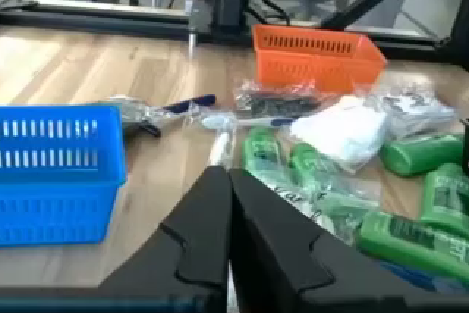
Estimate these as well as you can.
The side-to-side move that centers the gripper on the white packet is 0.149 m to the right.
In the left-right direction, the green bottles are displaced from the claw by 0.151 m to the right.
In the gripper's frame, the green bottles's up/down displacement from the approach line is 0.137 m down.
Counting only the direction the gripper points, the white packet is ahead of the jaw tips by 0.328 m.
